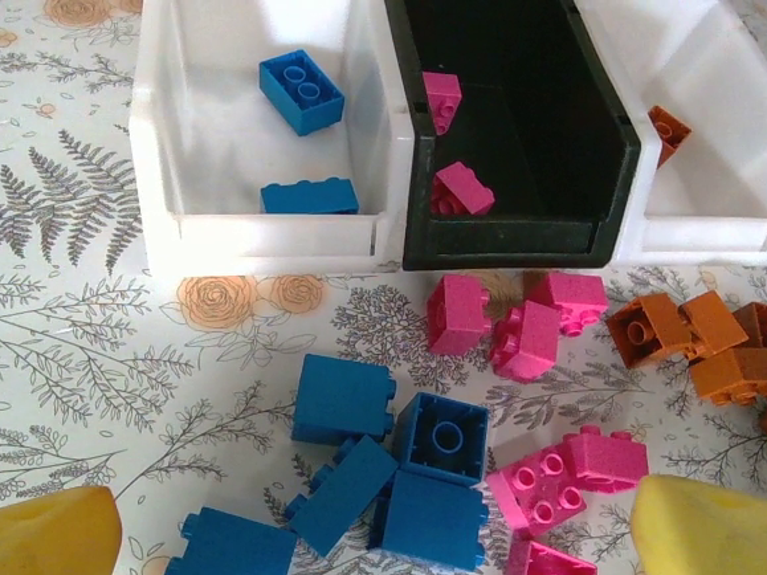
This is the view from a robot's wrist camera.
[request] What's the distance between the black container at (x=543, y=133) and the pink brick at (x=459, y=325)?
Options: 0.23 metres | 0.33 metres | 0.16 metres
[reply] 0.16 metres
[request] Quick one: is the blue brick at (x=297, y=86) under 0.06 metres wide?
Options: No | Yes
[reply] Yes
[request] From the image, estimate how long the blue brick at (x=297, y=86) really is.
Options: 0.05 metres | 0.10 metres | 0.02 metres | 0.03 metres
[reply] 0.05 metres
[request] camera to the pink brick at (x=459, y=325) distance pls
Options: 0.15 metres | 0.25 metres
[reply] 0.25 metres
